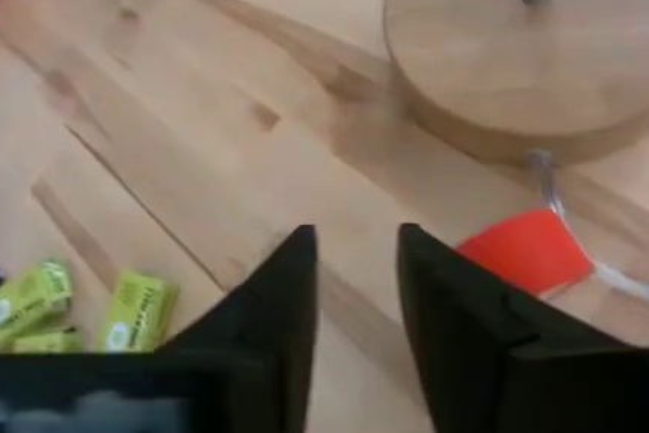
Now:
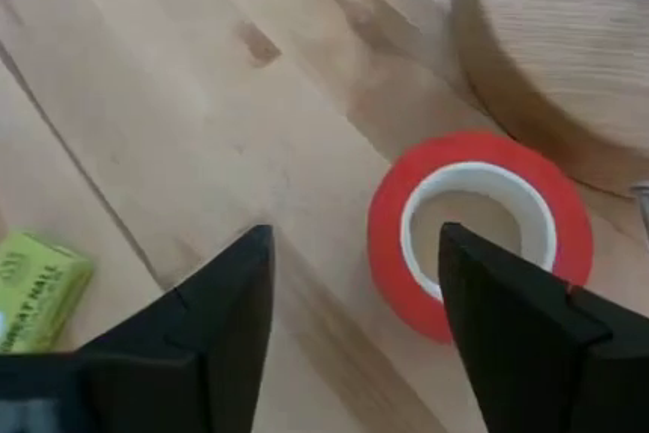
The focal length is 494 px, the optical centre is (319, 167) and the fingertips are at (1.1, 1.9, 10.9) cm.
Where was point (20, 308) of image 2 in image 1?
[136, 318]
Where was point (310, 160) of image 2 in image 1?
[311, 186]
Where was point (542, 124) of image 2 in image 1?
[454, 127]
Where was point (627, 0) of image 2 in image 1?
[490, 34]
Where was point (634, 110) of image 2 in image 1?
[505, 106]
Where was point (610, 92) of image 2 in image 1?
[487, 97]
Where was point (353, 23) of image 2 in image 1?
[325, 85]
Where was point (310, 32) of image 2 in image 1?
[297, 98]
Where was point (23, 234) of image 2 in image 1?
[130, 271]
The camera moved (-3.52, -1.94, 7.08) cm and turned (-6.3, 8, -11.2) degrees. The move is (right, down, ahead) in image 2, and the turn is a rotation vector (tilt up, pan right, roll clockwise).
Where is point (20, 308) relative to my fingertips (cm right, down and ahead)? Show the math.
Match in image 1: (136, 318)
Lens distortion: small
Corrected for the turn = (136, 318) rotated by (6.3, -8, 11.2) degrees = (36, 222)
Parallax in y = 222 - 308 = -86 px
Pixels from centre = 222 - 167 = 55 px
Depth = (focal length * move down - pixels from centre * move ahead) / parallax = (494 * (-1.94) - 55 * 7.08) / (-86) = (-958.36 - 389.4) / (-86) = -1347.76 / (-86) = 15.7 cm
Right of the camera = (x - centre x) * depth / focal length = (20 - 319) * 15.7 / 494 = -9.5 cm
Down from the camera = (y - centre y) * depth / focal length = (308 - 167) * 15.7 / 494 = 4.5 cm
From the fingertips = (right, down, depth) - fingertips = (-9.5, 4.5, 15.7) - (1.1, 1.9, 10.9) = (-10.6, 2.6, 4.8) cm
Between the fingers? no
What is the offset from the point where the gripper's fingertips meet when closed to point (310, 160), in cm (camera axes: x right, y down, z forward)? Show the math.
Match in image 1: (311, 186)
Lens distortion: small
Corrected for the turn = (311, 186) rotated by (6.3, -8, 11.2) degrees = (243, 123)
Parallax in x = 243 - 310 = -67 px
Pixels from centre = 243 - 319 = -76 px
Depth = (focal length * move right - pixels from centre * move ahead) / parallax = (494 * (-3.52) - (-76) * 7.08) / (-67) = (-1738.88 - (-538.08)) / (-67) = -1200.8 / (-67) = 17.9 cm
Right of the camera = (x - centre x) * depth / focal length = (310 - 319) * 17.9 / 494 = -0.3 cm
Down from the camera = (y - centre y) * depth / focal length = (160 - 167) * 17.9 / 494 = -0.3 cm
From the fingertips = (right, down, depth) - fingertips = (-0.3, -0.3, 17.9) - (1.1, 1.9, 10.9) = (-1.4, -2.2, 7.0) cm
Between the fingers? no
